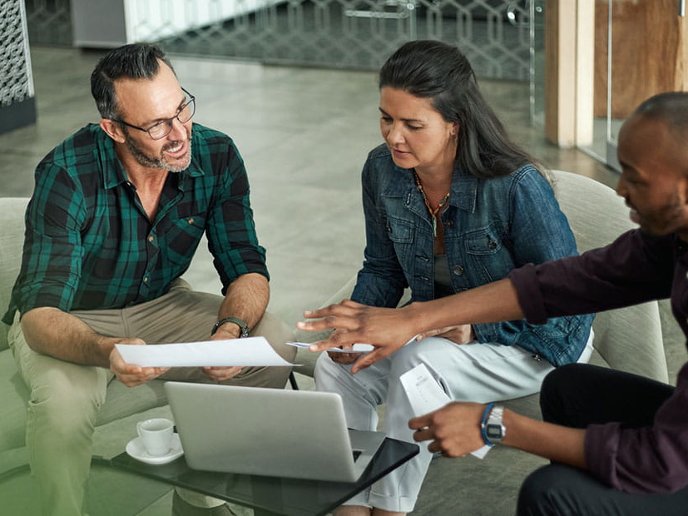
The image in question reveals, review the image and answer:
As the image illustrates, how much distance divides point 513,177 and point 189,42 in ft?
21.7

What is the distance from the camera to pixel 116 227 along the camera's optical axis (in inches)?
97.1

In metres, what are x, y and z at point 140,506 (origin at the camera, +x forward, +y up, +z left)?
(2.67, -0.63, 0.51)

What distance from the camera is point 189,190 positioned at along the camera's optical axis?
2.53 m

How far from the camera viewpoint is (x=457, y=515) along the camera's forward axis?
2575mm

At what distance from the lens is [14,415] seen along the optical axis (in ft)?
7.32

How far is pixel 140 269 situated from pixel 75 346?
345 millimetres

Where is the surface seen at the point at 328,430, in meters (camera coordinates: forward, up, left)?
(1.75, -0.28, 0.03)

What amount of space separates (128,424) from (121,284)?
76 centimetres

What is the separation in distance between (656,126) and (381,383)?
0.98 meters

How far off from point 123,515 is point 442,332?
978 mm

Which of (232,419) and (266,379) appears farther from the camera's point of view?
(266,379)

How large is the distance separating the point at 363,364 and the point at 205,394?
434 millimetres

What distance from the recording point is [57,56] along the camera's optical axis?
823 centimetres

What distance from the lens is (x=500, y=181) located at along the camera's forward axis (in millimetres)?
2293

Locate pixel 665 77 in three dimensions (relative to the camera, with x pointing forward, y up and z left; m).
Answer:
(4.93, 0.81, -1.45)

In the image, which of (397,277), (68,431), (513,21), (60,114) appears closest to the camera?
(68,431)

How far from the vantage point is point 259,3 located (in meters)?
8.50

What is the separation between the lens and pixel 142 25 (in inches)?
326

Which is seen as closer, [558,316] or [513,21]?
[558,316]

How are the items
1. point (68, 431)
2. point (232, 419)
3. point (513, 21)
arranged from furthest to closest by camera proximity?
point (513, 21), point (68, 431), point (232, 419)

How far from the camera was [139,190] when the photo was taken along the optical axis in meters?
2.49

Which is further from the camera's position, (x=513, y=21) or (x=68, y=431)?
(x=513, y=21)
